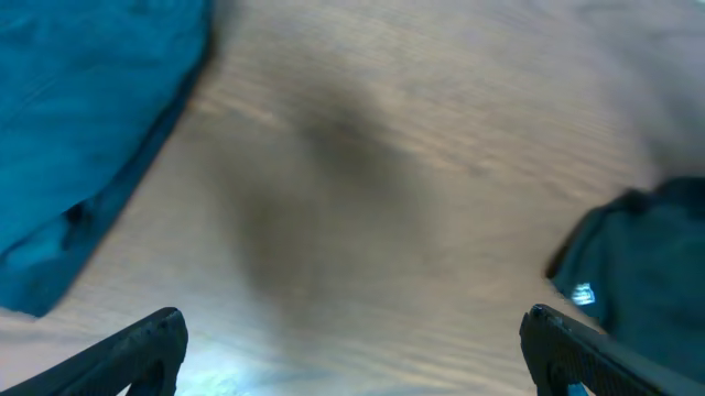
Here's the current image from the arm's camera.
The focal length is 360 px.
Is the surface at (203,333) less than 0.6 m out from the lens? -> yep
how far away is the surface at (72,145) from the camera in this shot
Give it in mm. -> In camera coordinates, the surface at (72,145) has a depth of 202 mm.
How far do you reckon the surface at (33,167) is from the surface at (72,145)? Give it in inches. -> The segment joining the surface at (33,167) and the surface at (72,145) has a length of 0.8 in.
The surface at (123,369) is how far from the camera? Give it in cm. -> The depth of the surface at (123,369) is 7.1 cm.
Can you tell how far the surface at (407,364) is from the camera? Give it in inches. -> From where the picture was taken, the surface at (407,364) is about 10.8 in away.
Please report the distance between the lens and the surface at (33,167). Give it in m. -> The depth of the surface at (33,167) is 0.191 m.
